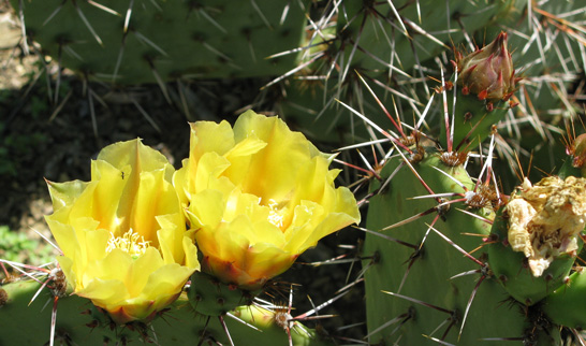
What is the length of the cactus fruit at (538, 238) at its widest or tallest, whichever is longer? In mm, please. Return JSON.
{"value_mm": 50}
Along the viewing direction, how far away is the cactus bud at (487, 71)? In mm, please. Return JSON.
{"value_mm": 437}
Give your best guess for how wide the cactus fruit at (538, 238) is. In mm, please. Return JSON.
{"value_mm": 33}
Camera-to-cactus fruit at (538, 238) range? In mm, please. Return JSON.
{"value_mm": 369}
